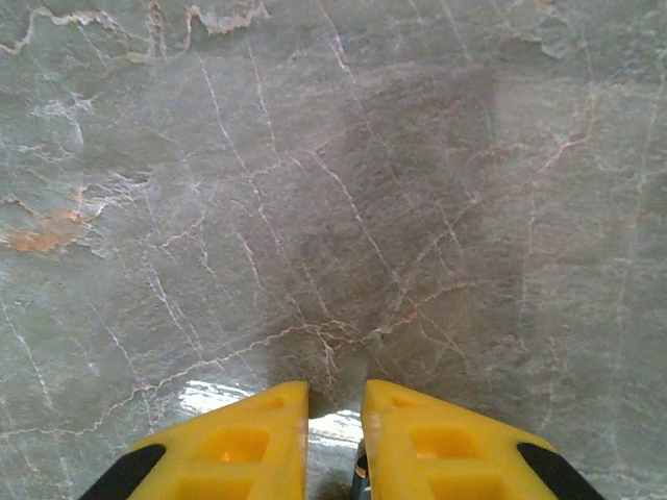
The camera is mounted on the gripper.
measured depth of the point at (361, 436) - 0.095m
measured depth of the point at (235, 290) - 0.091m
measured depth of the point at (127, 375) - 0.102m
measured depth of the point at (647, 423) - 0.082m
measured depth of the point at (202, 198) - 0.086m
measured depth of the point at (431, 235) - 0.080m
